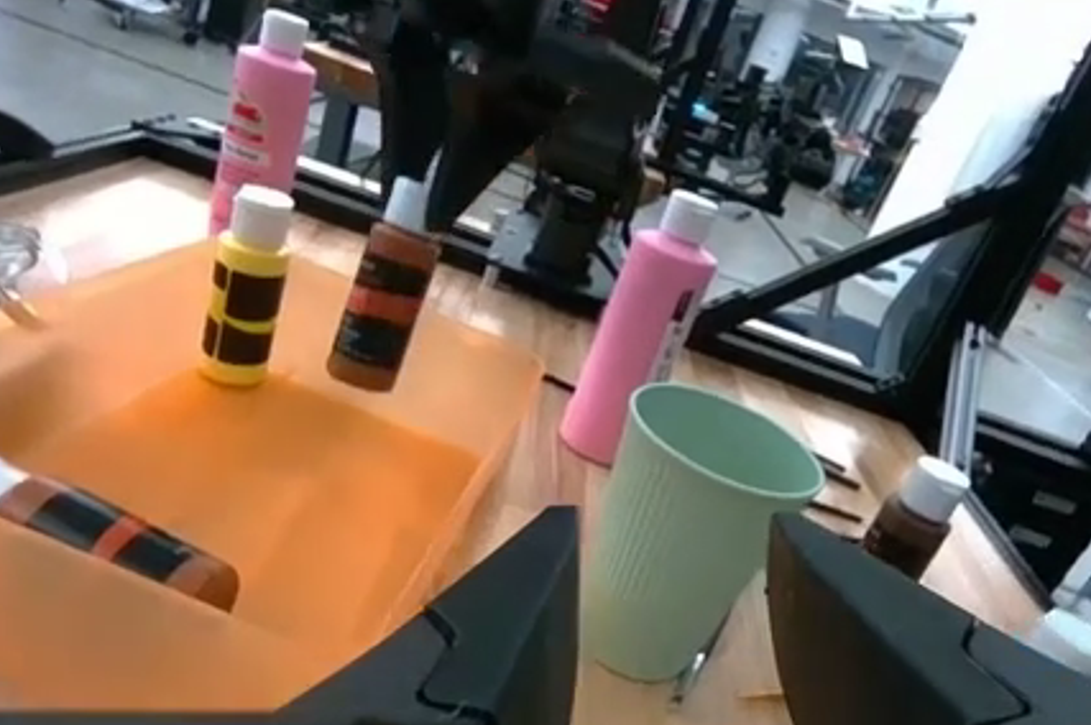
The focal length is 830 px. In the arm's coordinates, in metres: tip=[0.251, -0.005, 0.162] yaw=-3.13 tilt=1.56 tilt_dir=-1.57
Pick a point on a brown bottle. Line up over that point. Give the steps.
Brown bottle: at (85, 519)
Going straight down, the gripper lands: below the picture
Offset right in the picture ~ -0.147 m
Offset up in the picture ~ 0.155 m
Picture right, in the arm's axes = (cos(yaw), sin(yaw)) = (cos(-3.13), sin(-3.13)) = (-1.000, -0.012)
Picture up, in the arm's axes = (-sin(yaw), cos(yaw)) = (0.012, -1.000)
Move = offset right * picture right + offset up * picture up = -0.147 * (-1.000, -0.012) + 0.155 * (0.012, -1.000) = (0.149, -0.153) m
New position = tip + move = (0.251, -0.005) + (0.149, -0.153) = (0.400, -0.158) m
Length of the move = sqrt(0.149**2 + (-0.153)**2) = 0.214 m
Lined up before moving (within 0.02 m)? 0.214 >= 0.02, so no
